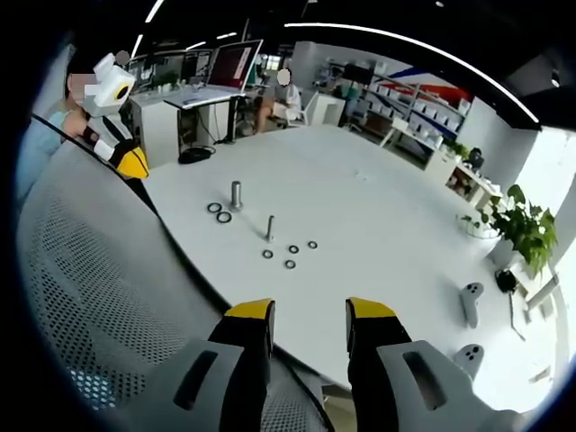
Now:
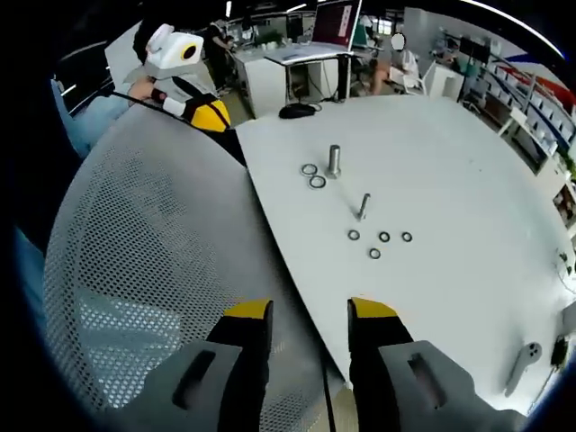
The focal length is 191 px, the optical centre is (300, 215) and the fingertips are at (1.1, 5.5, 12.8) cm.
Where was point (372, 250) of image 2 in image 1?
[287, 262]
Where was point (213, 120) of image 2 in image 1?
[137, 167]
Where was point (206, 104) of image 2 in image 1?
[131, 150]
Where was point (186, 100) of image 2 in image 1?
[115, 144]
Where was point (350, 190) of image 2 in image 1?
[254, 218]
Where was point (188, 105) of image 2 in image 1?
[116, 150]
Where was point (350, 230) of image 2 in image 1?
[263, 251]
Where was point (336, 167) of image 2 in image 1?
[238, 202]
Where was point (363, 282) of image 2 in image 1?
[288, 289]
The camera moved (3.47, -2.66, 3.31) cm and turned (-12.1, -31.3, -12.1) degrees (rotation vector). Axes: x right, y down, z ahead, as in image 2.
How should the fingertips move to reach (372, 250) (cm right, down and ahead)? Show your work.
Match in image 1: (287, 262)
Lens distortion: too large to triangulate
Estimated depth ~ 27.5 cm
Right of the camera ~ 11.0 cm
Down from the camera ~ 5.3 cm
From the fingertips = (right, down, depth) - fingertips = (11.0, 5.3, 27.5) - (1.1, 5.5, 12.8) = (9.9, -0.2, 14.7) cm
If I closed now, would that point be between the fingertips? no
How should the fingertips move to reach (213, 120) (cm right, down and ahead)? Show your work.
Match in image 1: (137, 167)
Lens distortion: too large to triangulate
Estimated depth ~ 20.7 cm
Right of the camera ~ -11.3 cm
Down from the camera ~ -12.5 cm
From the fingertips = (right, down, depth) - fingertips = (-11.3, -12.5, 20.7) - (1.1, 5.5, 12.8) = (-12.4, -18.0, 7.9) cm
If I closed now, would that point be between the fingertips? no
